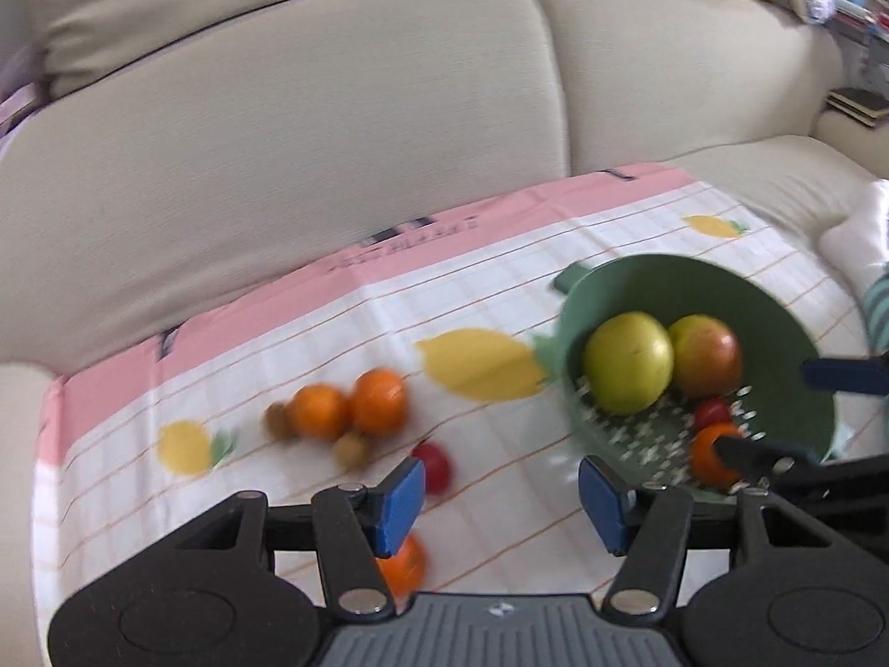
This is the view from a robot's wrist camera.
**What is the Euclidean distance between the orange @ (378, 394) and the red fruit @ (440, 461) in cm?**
approximately 6.0 centimeters

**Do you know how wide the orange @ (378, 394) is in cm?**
approximately 3.7 centimeters

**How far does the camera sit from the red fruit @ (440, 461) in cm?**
approximately 28.9 centimeters

